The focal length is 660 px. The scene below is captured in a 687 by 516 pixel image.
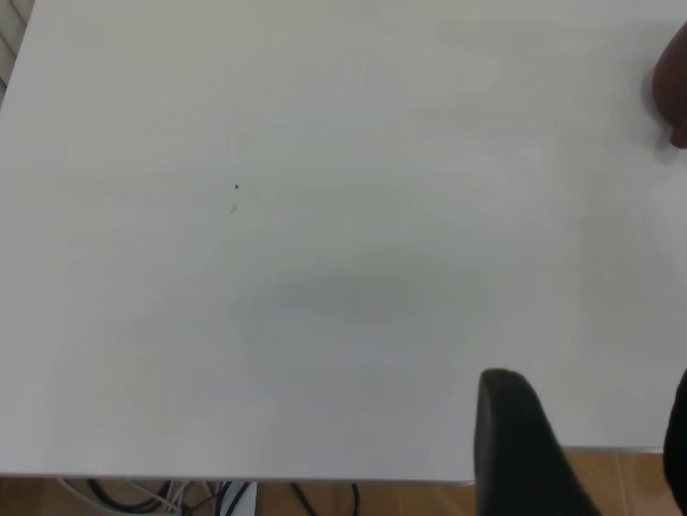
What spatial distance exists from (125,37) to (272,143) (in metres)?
0.193

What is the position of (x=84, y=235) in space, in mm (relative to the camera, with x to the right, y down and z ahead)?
(-218, -25, 543)

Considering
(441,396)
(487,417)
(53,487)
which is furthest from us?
(53,487)

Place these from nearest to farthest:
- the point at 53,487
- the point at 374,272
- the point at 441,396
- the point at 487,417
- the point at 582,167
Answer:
the point at 487,417, the point at 441,396, the point at 374,272, the point at 582,167, the point at 53,487

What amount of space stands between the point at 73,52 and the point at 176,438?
1.272ft

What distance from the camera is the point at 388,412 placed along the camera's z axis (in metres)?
0.477

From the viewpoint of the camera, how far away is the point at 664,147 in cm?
57.5

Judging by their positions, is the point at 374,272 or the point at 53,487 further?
the point at 53,487

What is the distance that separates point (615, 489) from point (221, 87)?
1.219 m

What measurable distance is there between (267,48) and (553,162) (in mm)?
286

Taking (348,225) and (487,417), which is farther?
(348,225)

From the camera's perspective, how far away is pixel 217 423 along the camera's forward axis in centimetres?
47.6

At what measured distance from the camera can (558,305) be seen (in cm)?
51.2

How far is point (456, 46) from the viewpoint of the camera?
0.628 metres

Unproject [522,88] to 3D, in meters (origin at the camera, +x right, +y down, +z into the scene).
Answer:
(0.157, -0.162, 0.605)

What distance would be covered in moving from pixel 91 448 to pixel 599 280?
400 mm

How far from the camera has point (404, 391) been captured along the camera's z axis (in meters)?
0.484

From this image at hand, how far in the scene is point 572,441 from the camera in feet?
1.534

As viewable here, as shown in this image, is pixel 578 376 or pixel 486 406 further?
pixel 578 376

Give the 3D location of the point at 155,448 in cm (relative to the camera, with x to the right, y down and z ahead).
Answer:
(-13.8, 12.9, 46.8)

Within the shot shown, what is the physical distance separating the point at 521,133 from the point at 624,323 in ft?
0.615

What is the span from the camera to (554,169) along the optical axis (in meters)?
0.566

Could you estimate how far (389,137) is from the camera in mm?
584
